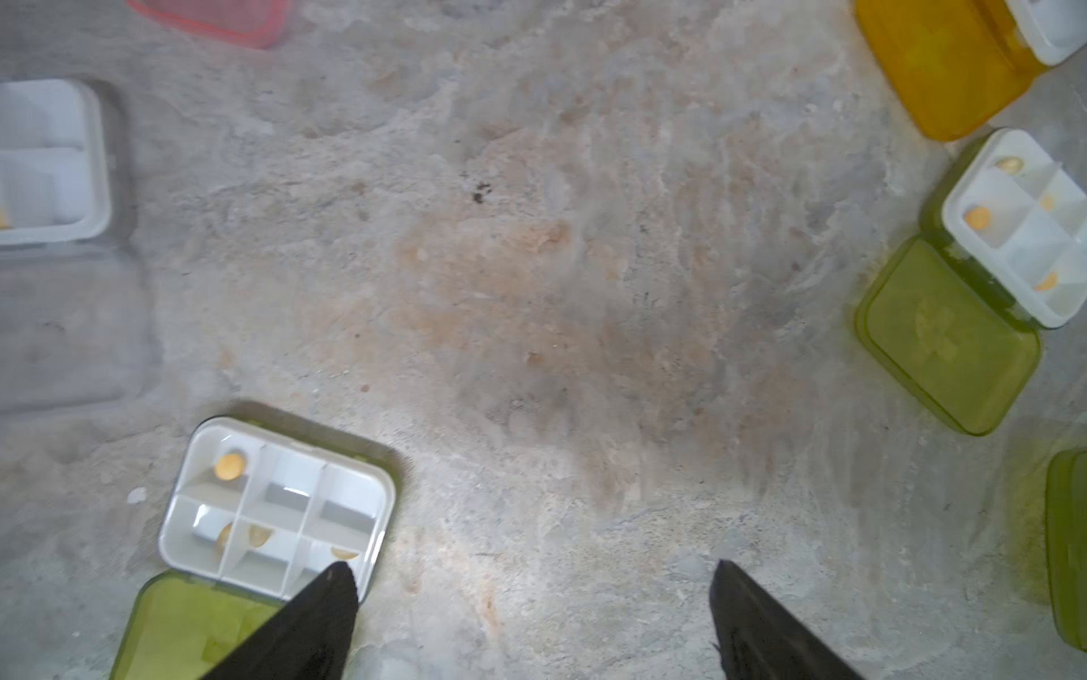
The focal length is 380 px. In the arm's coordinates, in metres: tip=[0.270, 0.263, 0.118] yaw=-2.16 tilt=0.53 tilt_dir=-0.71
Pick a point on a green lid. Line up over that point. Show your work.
Green lid: at (960, 355)
Going straight down, the gripper lands at: (515, 477)
Error right in the image ≈ 0.256 m
Error up in the image ≈ 0.063 m
Image right, in the arm's axes = (cos(yaw), sin(yaw)) = (cos(-2.16), sin(-2.16)) = (-0.556, -0.831)
Image up, in the arm's axes = (-sin(yaw), cos(yaw)) = (0.831, -0.556)
Move = error right × image right + error up × image up = 0.256 × (-0.556, -0.831) + 0.063 × (0.831, -0.556) = (-0.090, -0.248) m
Goal = tip + move = (0.270, 0.263) + (-0.090, -0.248) = (0.180, 0.015) m
Length of the move = √((-0.090)² + (-0.248)²) = 0.264 m
Lined up to begin with (within 0.02 m)? 0.264 ≥ 0.02, so no
